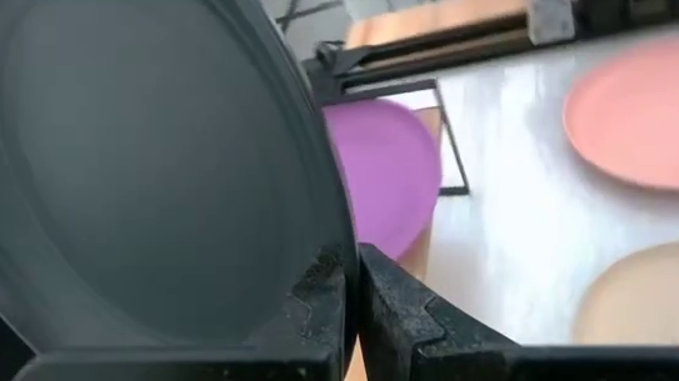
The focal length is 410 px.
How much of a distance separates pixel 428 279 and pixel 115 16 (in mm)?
395

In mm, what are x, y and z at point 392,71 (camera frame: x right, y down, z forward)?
(79, -181, 622)

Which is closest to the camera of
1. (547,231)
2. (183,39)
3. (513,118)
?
(183,39)

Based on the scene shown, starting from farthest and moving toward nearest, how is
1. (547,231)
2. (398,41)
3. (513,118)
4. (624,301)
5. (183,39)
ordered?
(398,41), (513,118), (547,231), (624,301), (183,39)

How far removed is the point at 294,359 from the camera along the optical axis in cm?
3.4

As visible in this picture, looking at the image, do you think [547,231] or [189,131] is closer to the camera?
[189,131]

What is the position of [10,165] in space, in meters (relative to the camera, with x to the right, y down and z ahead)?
(-0.140, -0.011, 0.164)

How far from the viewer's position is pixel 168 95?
0.419ft

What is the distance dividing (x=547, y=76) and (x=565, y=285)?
265 millimetres

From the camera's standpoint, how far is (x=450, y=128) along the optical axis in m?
0.53

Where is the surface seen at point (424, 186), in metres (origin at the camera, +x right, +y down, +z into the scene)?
(0.066, -0.003, 0.320)

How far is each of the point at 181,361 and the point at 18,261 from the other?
7.58 inches

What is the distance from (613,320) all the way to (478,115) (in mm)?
276

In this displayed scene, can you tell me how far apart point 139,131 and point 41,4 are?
0.175ft

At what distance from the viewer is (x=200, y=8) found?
11.3 cm

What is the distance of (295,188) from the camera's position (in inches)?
4.86

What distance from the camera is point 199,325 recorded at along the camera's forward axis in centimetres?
15.4

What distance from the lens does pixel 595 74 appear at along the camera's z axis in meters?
0.48

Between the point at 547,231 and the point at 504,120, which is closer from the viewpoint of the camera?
the point at 547,231

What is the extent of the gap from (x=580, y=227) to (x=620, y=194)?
5.1cm

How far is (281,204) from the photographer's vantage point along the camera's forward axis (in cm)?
12.8

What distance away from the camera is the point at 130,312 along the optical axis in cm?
16.6

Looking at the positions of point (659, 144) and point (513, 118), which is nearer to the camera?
point (659, 144)
